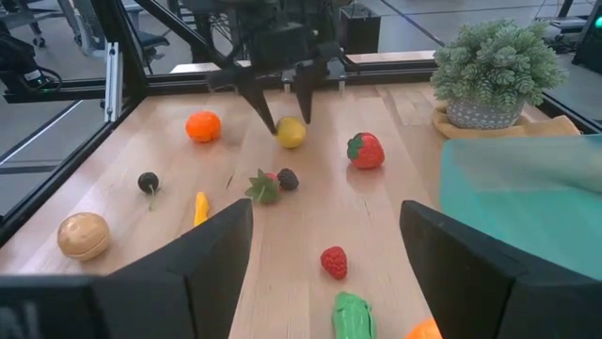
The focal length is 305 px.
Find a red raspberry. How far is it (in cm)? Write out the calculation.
Position in the image: (334, 261)
Opposite edges: (332, 247), (335, 279)
Apparent span = √((335 - 332)² + (279 - 247)²) = 32 px
Physical span ≈ 2.8 cm
Distance from the camera = focal length × physical span / apparent span = 305 × 2.8 / 32 = 26.7 cm
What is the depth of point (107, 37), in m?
0.553
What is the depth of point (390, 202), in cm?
34.5
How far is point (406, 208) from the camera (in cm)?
10.3
